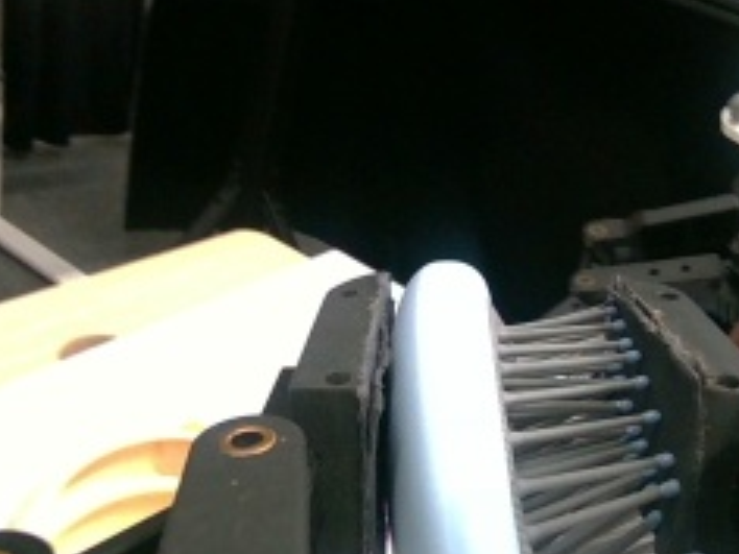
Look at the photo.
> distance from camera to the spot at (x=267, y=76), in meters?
1.522 meters.
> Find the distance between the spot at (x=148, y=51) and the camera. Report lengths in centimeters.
149.7 centimeters.
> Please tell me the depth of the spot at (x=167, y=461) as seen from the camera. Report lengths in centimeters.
26.9 centimeters.
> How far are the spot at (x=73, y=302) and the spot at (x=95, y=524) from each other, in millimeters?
301 millimeters.
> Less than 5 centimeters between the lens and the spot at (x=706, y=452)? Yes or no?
No.
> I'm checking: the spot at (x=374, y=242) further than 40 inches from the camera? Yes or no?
Yes.
